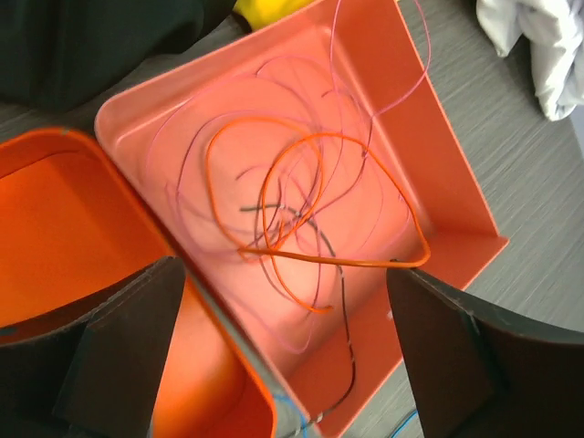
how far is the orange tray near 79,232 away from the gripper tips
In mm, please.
Around 121mm.
